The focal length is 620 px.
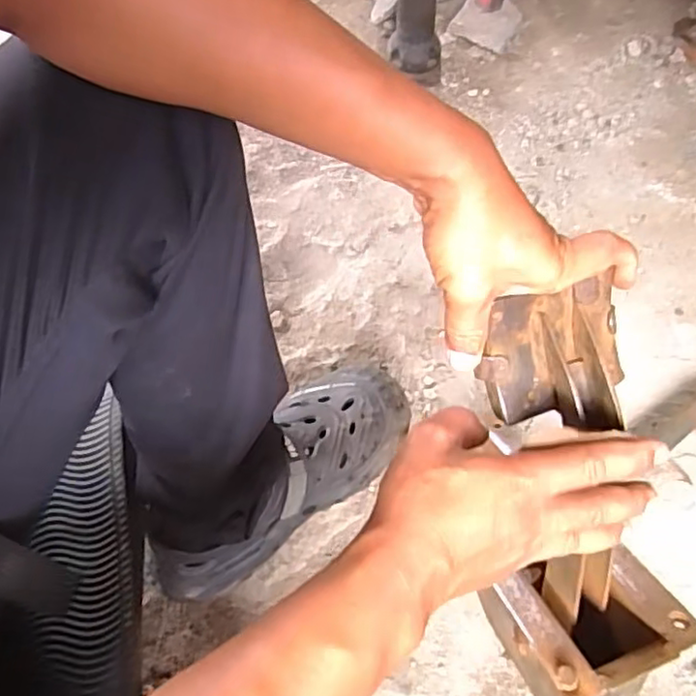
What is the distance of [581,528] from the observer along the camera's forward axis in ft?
1.190

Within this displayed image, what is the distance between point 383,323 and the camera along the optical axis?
727mm

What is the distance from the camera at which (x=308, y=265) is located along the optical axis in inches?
30.35

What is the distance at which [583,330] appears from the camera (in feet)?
1.188

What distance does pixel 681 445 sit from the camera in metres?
0.661

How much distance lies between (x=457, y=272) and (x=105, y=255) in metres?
0.176

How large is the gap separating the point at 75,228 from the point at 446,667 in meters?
0.480

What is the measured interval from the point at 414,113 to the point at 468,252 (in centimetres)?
7.3

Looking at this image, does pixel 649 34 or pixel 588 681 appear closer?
pixel 588 681

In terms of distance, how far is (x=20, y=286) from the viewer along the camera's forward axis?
0.294 meters

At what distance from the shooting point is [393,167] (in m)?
0.298

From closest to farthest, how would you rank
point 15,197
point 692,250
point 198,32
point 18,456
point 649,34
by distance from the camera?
point 198,32 < point 15,197 < point 18,456 < point 692,250 < point 649,34

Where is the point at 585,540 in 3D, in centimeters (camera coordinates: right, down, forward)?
(13.4, 10.6, 37.1)

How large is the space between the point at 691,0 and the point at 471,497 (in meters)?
1.029

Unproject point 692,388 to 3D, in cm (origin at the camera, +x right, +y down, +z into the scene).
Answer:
(36.7, 3.8, 67.9)

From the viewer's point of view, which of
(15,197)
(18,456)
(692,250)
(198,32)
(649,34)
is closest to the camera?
(198,32)

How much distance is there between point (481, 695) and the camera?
1.848 feet

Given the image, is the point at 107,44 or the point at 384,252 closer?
the point at 107,44

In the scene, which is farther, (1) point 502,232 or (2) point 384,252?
(2) point 384,252

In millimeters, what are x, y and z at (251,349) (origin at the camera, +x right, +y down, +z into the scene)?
(-68, -2, 440)

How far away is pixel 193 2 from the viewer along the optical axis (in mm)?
238

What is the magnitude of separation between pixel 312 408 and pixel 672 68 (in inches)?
29.34

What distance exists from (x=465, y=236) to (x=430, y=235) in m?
0.019
